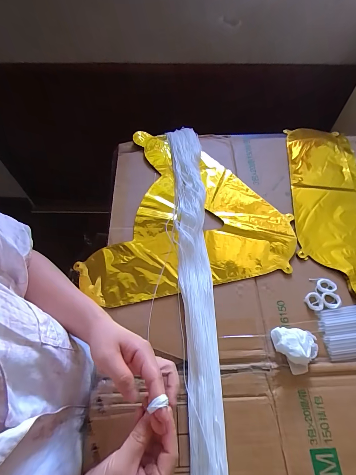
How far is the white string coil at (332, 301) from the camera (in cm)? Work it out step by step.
Opposite edges: (322, 300), (341, 300)
Actual span ≈ 2.9 cm
Apparent span = 341 - 322 = 19 px
Focal length ≈ 270 px
Depth = focal length × actual span / apparent span = 270 × 2.9 / 19 = 41.2 cm
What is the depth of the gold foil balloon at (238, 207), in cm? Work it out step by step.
Opposite edges: (74, 268), (292, 268)
Actual span ≈ 39.6 cm
Apparent span = 292 - 74 = 218 px
Depth = focal length × actual span / apparent span = 270 × 39.6 / 218 = 49.0 cm
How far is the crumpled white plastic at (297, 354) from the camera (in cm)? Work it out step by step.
Opposite edges: (294, 328), (294, 375)
Actual span ≈ 6.6 cm
Apparent span = 375 - 328 = 47 px
Depth = focal length × actual span / apparent span = 270 × 6.6 / 47 = 37.9 cm
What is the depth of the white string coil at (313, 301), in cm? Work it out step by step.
Opposite edges: (304, 301), (323, 301)
Actual span ≈ 3.0 cm
Apparent span = 323 - 304 = 19 px
Depth = focal length × actual span / apparent span = 270 × 3.0 / 19 = 42.6 cm
